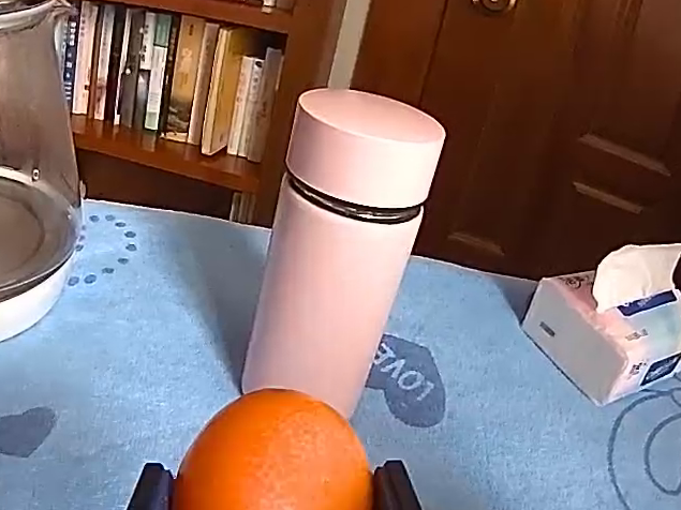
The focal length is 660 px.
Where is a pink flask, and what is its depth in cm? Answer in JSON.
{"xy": [360, 158], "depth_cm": 24.9}
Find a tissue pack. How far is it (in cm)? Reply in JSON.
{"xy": [646, 336], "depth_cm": 38.6}
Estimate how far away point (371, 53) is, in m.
1.08
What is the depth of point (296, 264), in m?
0.28
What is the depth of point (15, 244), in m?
0.31
